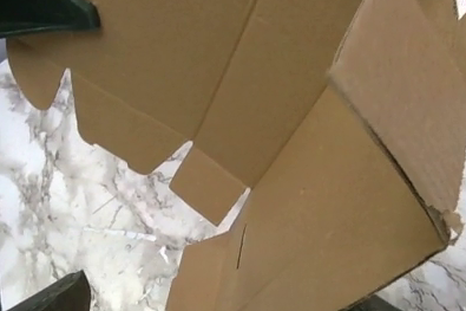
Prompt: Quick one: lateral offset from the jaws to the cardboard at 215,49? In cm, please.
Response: right by 0.4 centimetres

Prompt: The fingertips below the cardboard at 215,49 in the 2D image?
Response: yes

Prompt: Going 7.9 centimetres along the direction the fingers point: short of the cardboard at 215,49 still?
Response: yes

